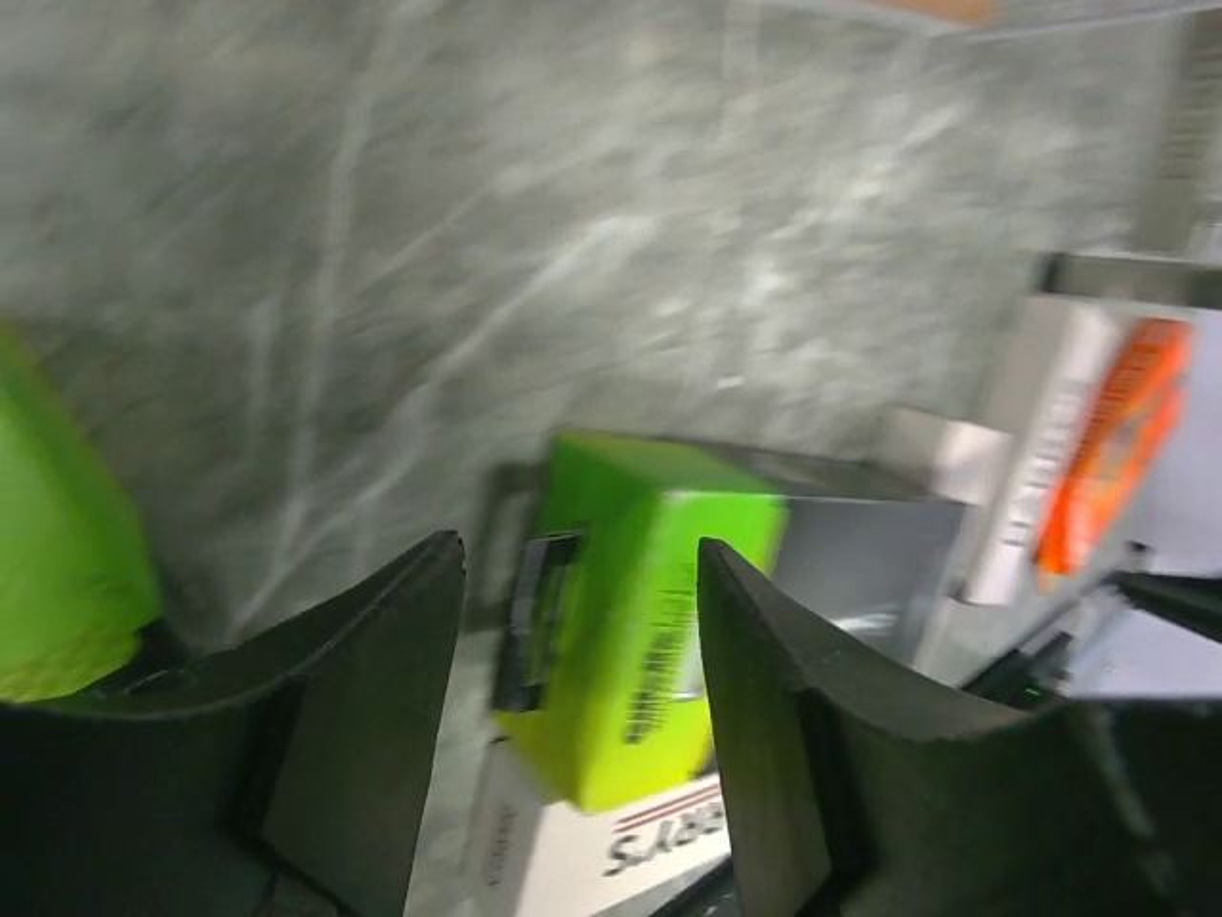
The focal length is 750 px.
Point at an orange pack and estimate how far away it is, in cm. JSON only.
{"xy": [1138, 402], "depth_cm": 51.1}
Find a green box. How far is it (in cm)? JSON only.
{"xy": [600, 702], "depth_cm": 20.0}
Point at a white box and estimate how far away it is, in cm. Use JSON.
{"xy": [541, 858], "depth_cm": 23.2}
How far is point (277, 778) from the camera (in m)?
0.07
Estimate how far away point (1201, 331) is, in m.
0.67
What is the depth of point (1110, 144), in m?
0.41
